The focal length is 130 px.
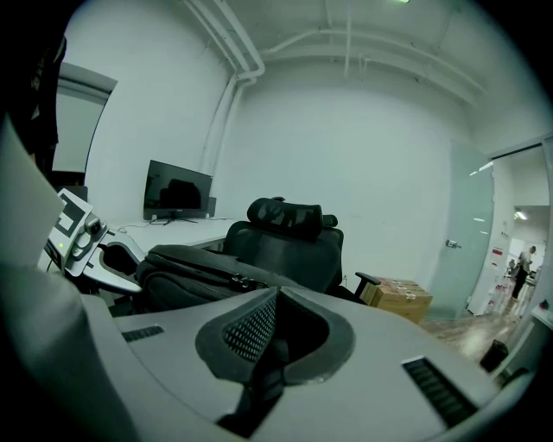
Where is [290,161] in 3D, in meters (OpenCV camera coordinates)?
(0.151, -0.716, 1.472)

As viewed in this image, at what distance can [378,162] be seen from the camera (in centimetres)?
121.8

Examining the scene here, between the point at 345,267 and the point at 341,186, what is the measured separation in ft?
3.05

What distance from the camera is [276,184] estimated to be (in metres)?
1.53

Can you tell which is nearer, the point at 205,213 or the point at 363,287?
the point at 363,287

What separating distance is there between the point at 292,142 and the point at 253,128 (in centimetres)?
59.5

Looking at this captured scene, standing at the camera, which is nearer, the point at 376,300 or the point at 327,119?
the point at 376,300

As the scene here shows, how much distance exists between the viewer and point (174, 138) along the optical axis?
96.0 cm

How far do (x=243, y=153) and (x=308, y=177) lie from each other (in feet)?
3.04

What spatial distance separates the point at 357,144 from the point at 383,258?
1374 millimetres

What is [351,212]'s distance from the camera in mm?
1348

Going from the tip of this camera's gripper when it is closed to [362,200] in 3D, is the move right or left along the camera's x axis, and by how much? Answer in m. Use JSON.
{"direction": "right", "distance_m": 0.948}

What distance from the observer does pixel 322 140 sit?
1.36 metres

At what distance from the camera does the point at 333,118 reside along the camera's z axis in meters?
1.31

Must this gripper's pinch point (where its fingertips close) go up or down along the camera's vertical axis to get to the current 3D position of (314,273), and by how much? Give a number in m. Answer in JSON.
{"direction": "down", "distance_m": 0.139}

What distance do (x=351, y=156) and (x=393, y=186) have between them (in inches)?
23.83

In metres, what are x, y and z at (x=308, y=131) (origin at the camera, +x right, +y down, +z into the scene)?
(0.377, -1.106, 1.394)

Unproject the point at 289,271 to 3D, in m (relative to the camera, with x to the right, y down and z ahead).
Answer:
(0.043, 0.193, 0.490)

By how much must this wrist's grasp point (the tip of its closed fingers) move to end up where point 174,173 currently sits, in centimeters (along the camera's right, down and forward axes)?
(-84.4, -45.8, 77.5)

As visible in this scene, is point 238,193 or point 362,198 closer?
point 362,198

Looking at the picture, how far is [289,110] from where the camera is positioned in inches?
56.17

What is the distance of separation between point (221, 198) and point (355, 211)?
169.8 centimetres

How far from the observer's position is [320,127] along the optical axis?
1.36 metres

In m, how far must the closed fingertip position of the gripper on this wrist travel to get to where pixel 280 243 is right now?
0.45

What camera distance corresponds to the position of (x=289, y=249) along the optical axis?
529 millimetres
